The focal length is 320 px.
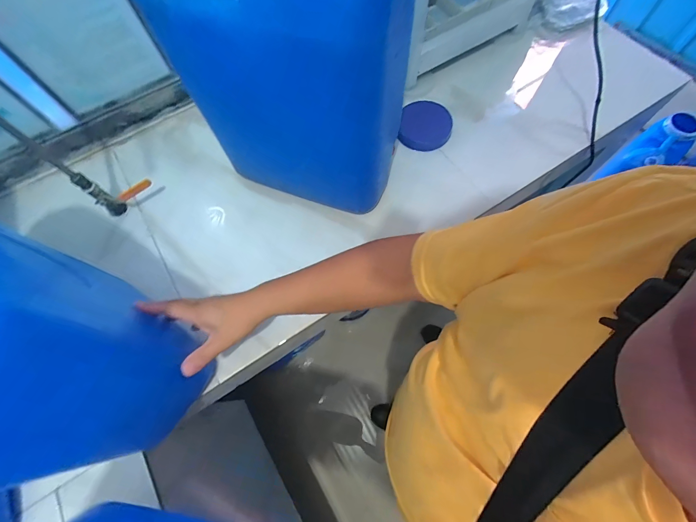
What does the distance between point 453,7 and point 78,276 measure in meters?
0.85

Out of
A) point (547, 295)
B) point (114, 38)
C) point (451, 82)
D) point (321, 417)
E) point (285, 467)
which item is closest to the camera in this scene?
point (547, 295)

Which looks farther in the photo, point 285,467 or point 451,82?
point 285,467

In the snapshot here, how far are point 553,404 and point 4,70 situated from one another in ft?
2.98

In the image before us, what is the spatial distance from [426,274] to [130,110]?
73.3cm

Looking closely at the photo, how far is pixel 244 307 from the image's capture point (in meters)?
0.45

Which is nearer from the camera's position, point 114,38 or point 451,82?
point 114,38

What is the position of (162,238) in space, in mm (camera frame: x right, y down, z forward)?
(-371, -46, 639)

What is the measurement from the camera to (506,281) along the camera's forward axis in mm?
269

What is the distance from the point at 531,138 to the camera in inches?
26.93

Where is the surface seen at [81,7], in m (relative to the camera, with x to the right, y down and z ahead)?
(-0.450, -0.429, 0.539)

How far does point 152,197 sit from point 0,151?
0.31m

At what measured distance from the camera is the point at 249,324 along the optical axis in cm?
44.7

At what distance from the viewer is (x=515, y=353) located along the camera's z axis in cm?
24.9

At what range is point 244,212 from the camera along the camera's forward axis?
25.73 inches

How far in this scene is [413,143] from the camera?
676 millimetres

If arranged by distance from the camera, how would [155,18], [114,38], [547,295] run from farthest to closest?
1. [114,38]
2. [155,18]
3. [547,295]

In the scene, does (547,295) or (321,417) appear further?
(321,417)

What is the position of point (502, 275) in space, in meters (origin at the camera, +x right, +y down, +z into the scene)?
(0.134, 0.013, 0.277)

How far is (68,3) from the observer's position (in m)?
0.53

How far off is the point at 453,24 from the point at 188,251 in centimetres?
73.4

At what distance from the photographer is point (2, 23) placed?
1.665 ft

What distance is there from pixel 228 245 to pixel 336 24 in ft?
1.48
